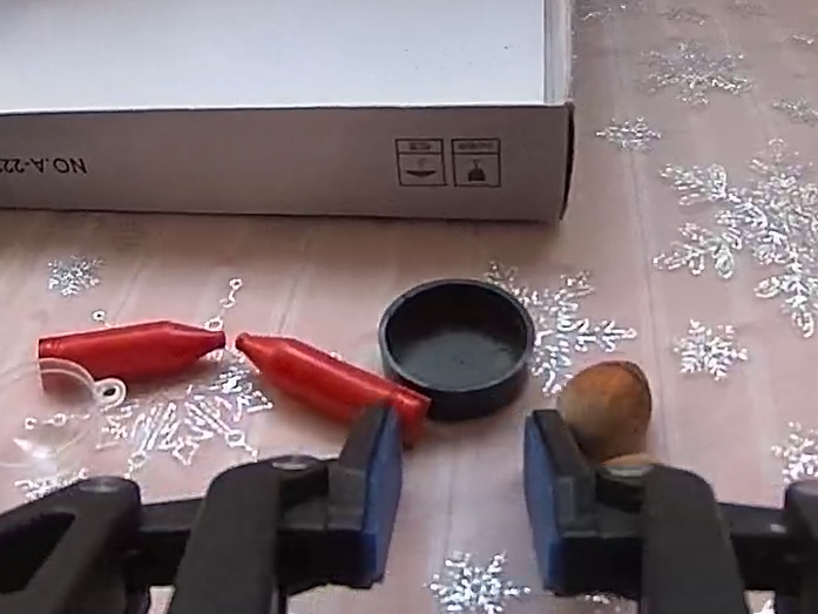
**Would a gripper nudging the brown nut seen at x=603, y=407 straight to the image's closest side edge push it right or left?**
right

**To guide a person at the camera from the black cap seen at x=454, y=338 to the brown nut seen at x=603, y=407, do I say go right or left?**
right

